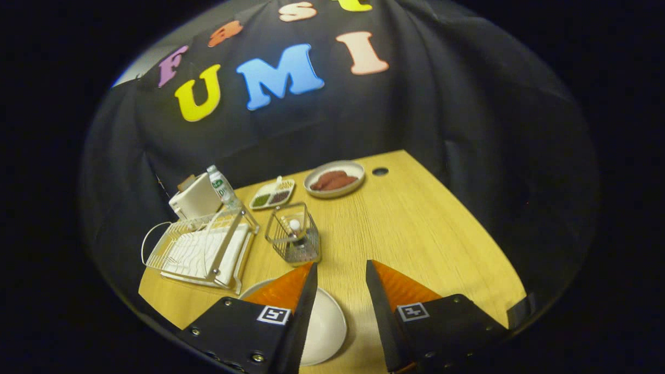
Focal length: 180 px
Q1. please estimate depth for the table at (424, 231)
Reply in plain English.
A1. Somewhere near 11.5 inches.

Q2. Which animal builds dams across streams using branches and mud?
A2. The beaver.

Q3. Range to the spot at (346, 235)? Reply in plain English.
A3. It's 13.5 inches away.

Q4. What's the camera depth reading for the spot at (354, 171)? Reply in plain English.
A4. The depth is 22.5 inches.

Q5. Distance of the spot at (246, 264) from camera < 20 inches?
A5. yes

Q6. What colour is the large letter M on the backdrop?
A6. The letter M is blue.

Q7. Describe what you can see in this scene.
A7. A wide-angle view shows a light wooden table with a wire rack, a bottle, a small basket and several dishes on it, one holding reddish-brown food. Two gripper fingers reach in from the bottom edge. Behind the table hangs a dark cloth with big letters on it.

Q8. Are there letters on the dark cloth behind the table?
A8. Yes, there are.

